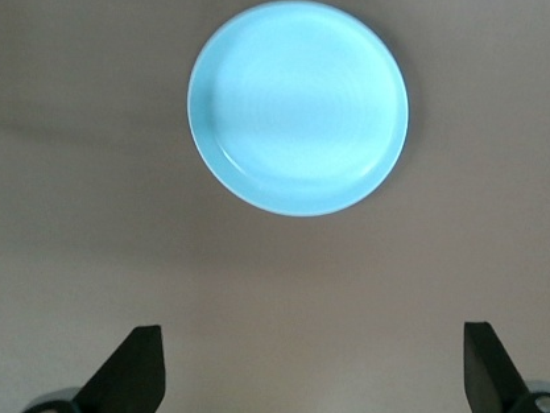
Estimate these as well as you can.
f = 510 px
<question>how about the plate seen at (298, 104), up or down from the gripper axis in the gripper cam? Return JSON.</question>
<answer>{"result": "up"}</answer>
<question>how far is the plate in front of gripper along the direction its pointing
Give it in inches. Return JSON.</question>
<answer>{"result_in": 11.1}</answer>
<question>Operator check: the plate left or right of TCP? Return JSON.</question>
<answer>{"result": "left"}</answer>
